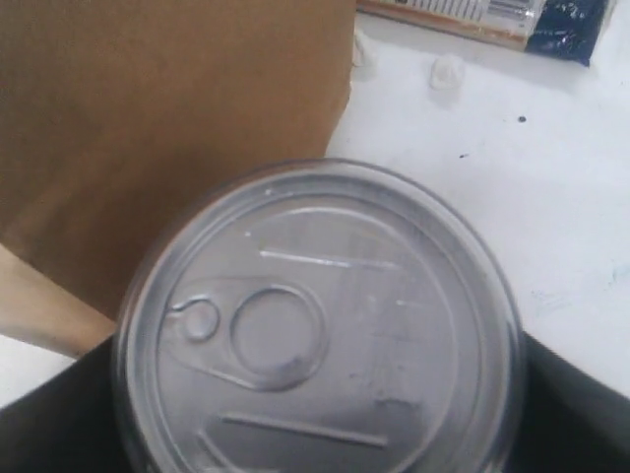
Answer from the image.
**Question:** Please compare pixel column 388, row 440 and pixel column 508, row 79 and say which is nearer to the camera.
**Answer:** pixel column 388, row 440

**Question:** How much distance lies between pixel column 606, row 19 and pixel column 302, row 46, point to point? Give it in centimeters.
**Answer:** 23.0

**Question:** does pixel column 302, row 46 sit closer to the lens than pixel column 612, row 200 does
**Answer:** Yep.

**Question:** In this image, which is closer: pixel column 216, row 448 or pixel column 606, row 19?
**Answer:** pixel column 216, row 448

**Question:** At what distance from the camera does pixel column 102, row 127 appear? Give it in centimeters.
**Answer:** 11.7

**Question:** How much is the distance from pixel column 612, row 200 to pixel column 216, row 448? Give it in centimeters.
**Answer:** 25.6

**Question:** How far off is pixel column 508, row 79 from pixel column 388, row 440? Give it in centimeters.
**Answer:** 28.0

